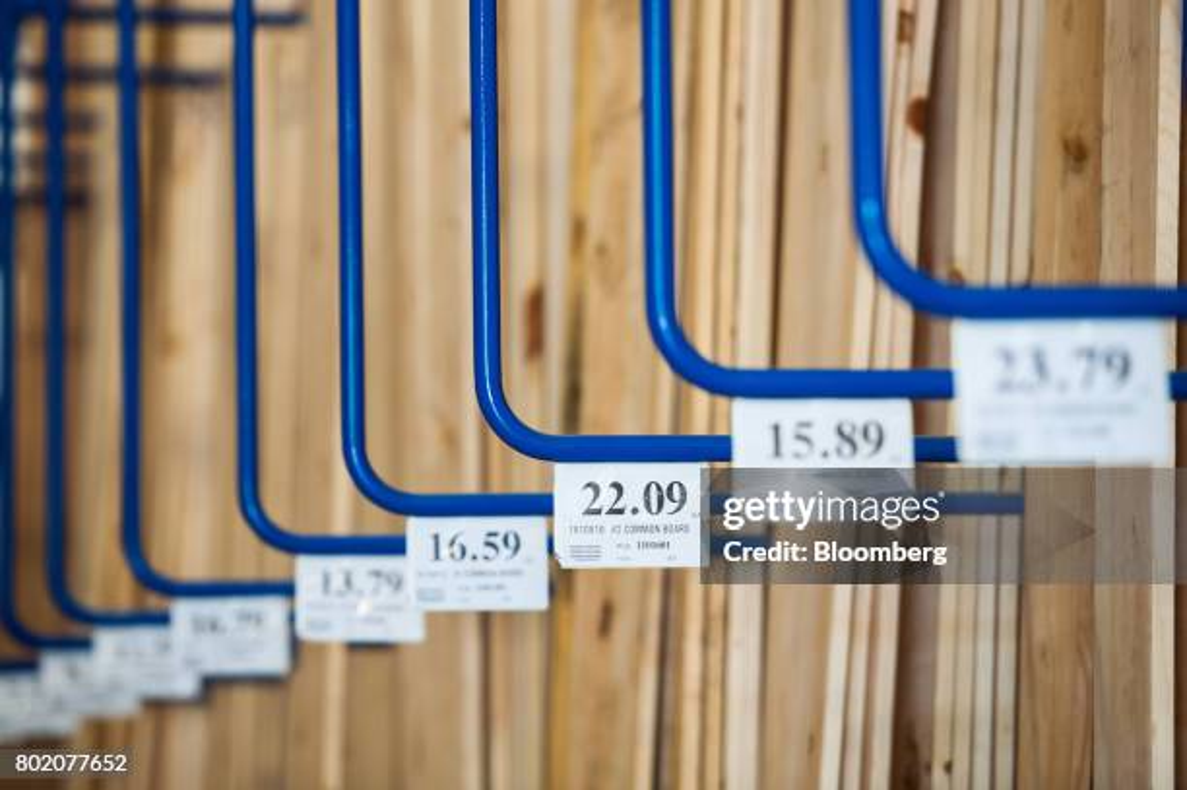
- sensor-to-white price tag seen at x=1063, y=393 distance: 0.94 m
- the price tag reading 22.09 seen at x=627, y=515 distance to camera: 1.08 m
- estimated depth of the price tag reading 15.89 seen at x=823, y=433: 1.02 m
